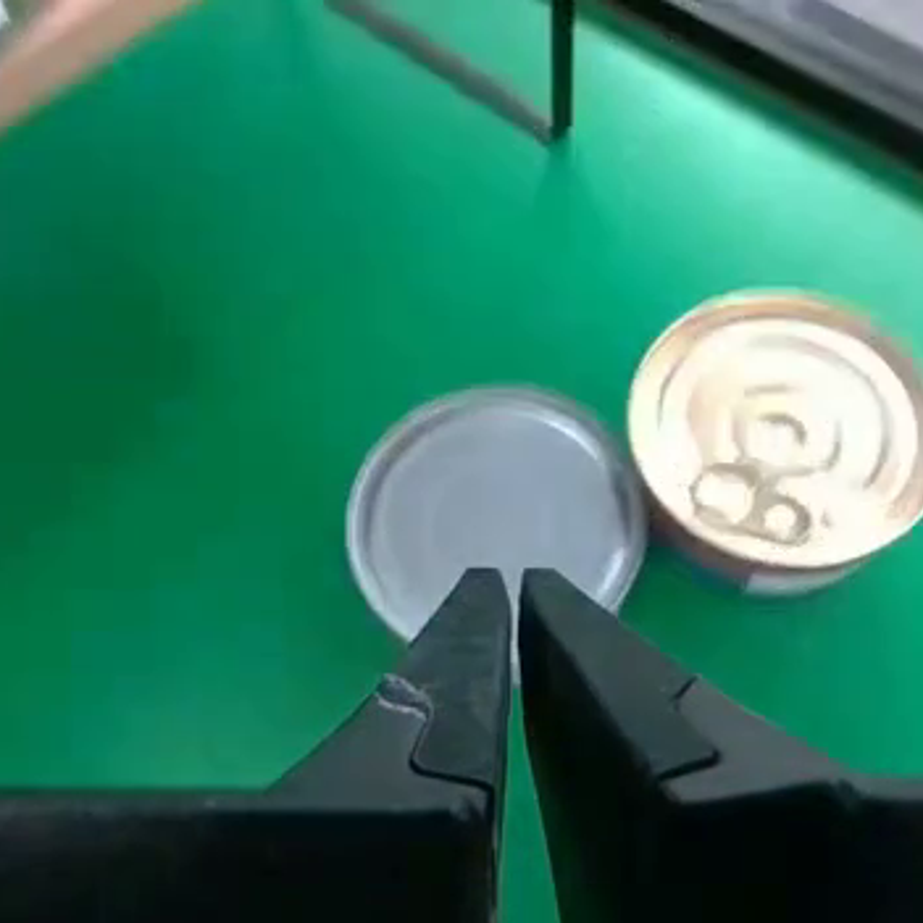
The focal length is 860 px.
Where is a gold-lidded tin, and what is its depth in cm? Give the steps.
Position in the image: (792, 424)
Endpoints: (673, 327), (888, 542)
Size in the image = sqrt((888 - 673)^2 + (542 - 327)^2) = 304 px
True size ≈ 8.5 cm
Depth = focal length * true size / size in the image = 860 * 8.5 / 304 = 24.0 cm
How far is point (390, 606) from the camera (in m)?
0.242
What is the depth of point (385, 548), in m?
0.250
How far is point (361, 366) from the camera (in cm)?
31.6
